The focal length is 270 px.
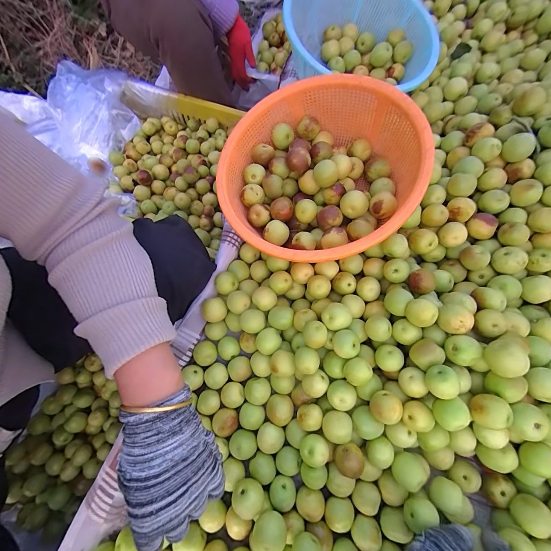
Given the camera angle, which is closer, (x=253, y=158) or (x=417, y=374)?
(x=417, y=374)

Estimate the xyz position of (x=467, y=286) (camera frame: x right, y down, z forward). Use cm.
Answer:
(25.8, 1.4, 36.6)

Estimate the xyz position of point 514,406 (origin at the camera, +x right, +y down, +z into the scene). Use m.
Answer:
(0.241, 0.132, 0.276)

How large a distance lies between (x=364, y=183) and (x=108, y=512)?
539 millimetres

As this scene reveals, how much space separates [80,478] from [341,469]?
48.3 centimetres

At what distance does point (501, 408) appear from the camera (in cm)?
26.4

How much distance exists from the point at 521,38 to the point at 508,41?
2.5cm

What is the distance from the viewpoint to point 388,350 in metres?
0.315

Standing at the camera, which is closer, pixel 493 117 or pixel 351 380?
pixel 351 380

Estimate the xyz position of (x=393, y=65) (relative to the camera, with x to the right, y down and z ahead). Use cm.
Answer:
(22.0, -39.3, 51.1)

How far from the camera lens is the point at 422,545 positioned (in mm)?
242

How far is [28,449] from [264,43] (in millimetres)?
1177

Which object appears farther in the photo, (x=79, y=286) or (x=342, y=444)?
(x=342, y=444)

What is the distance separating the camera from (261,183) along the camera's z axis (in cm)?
40.5

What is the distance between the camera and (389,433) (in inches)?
12.16

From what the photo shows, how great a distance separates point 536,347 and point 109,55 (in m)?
1.923

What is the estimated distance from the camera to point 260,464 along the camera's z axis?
1.070 ft

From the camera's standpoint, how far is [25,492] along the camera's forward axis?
18.35 inches

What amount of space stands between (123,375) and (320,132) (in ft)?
1.362

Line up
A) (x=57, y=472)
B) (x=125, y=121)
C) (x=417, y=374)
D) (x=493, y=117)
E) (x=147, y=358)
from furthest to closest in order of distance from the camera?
(x=125, y=121), (x=57, y=472), (x=493, y=117), (x=417, y=374), (x=147, y=358)

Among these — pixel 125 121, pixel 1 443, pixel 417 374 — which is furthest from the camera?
pixel 125 121

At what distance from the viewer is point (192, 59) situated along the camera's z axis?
683 mm

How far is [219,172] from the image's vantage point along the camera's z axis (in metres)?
0.387
